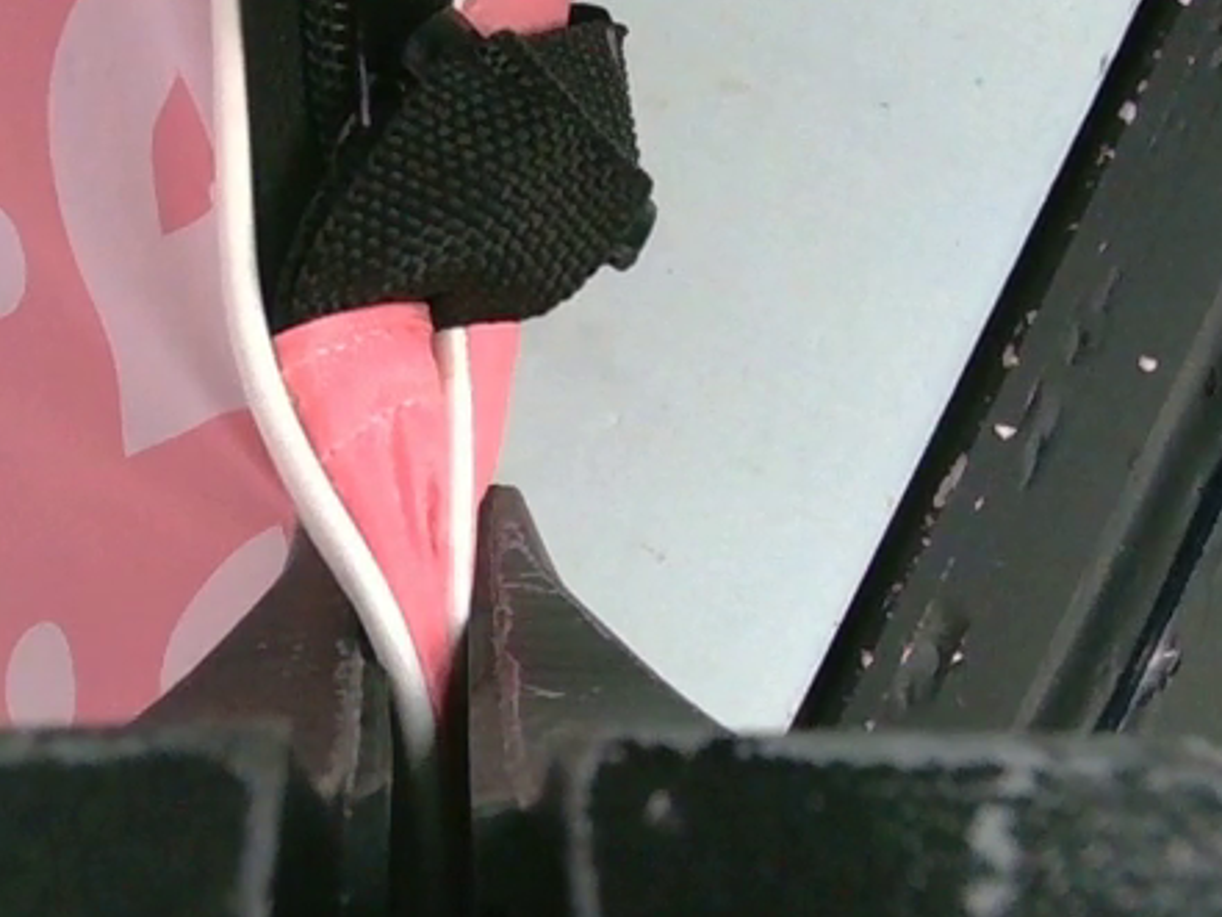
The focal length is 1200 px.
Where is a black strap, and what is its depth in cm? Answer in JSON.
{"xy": [483, 203], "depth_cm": 9.4}
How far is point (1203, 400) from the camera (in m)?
0.283
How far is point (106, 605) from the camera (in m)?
0.167
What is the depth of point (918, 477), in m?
0.284
